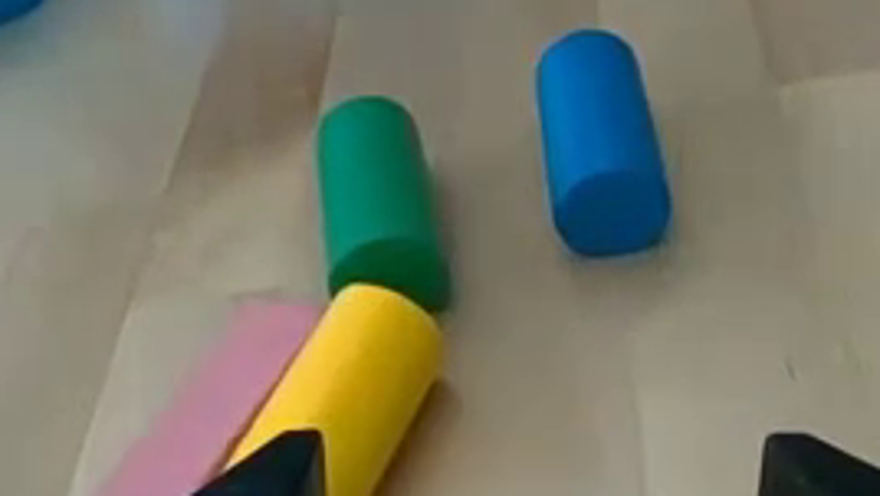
> In an upside-down mirrored copy of this picture, flipped only top to bottom, which half holds the blue cylinder at (612,198): left or right?
a. left
b. right
b. right
> Which way, left or right in the image, would the blue cylinder at (612,198) be shoved if the yellow cylinder at (362,372) were pushed straight into it?
a. left
b. right
b. right
> With a dark bar growing down from the image's top, would the yellow cylinder at (362,372) stay uncovered longer than the blue cylinder at (612,198)?
a. yes
b. no
a. yes
> To tow the pink block at (172,458) over to the yellow cylinder at (362,372), which way should the robot drag it, left or right?
a. right
b. left
a. right
